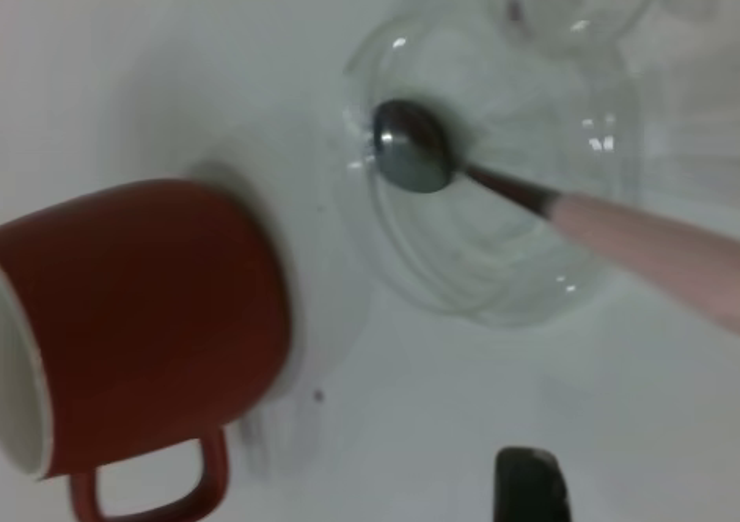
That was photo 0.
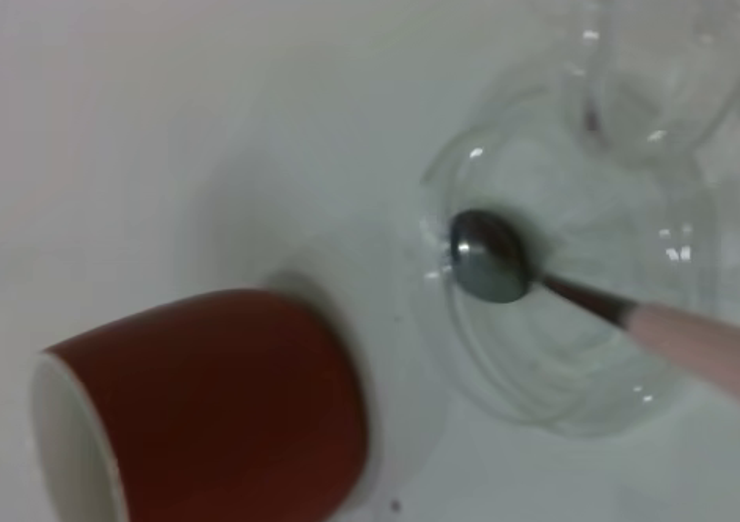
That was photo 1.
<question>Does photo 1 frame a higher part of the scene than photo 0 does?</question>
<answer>yes</answer>
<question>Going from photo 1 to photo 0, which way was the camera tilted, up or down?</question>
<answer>down</answer>
